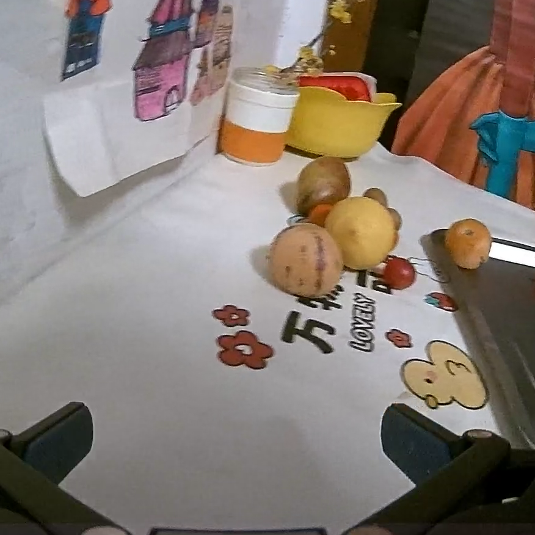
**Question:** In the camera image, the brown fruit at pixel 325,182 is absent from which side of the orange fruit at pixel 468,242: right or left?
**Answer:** right

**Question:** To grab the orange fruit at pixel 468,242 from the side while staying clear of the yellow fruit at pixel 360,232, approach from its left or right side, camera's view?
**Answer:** right

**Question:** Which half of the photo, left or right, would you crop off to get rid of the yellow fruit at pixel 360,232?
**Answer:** right

